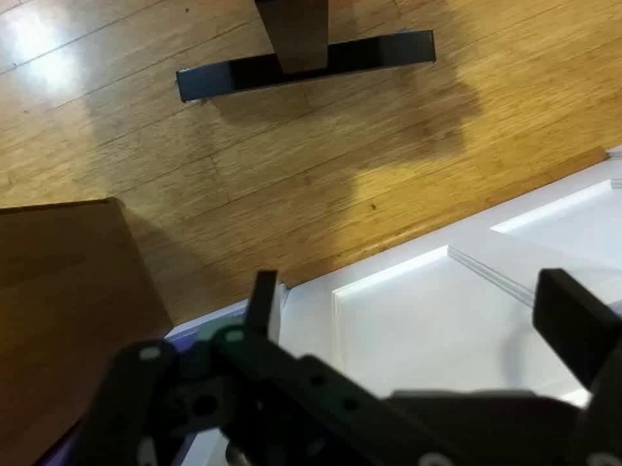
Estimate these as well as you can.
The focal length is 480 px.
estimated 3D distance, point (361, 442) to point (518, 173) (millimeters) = 1178
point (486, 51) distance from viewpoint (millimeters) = 1094
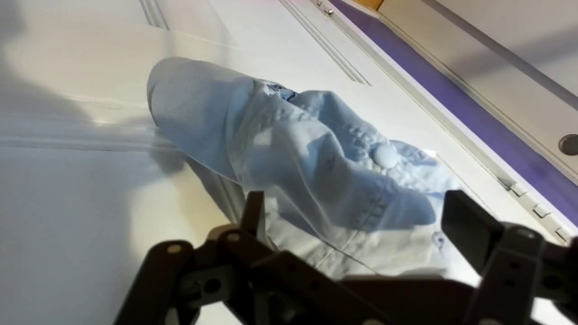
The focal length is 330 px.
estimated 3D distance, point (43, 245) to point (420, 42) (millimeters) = 1285
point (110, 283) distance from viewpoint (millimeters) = 187
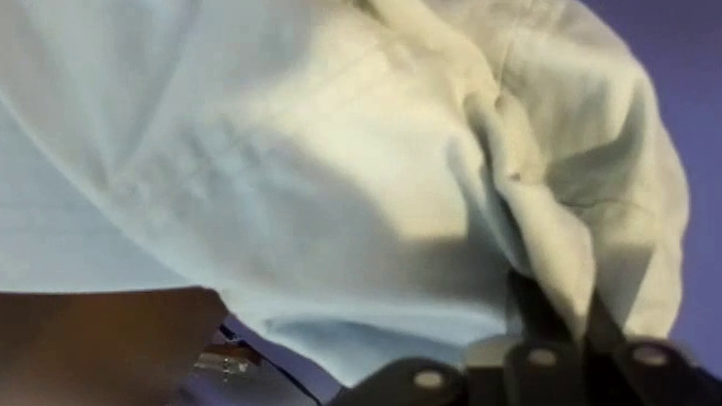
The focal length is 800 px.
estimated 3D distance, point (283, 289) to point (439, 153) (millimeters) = 49
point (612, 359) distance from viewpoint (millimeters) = 126
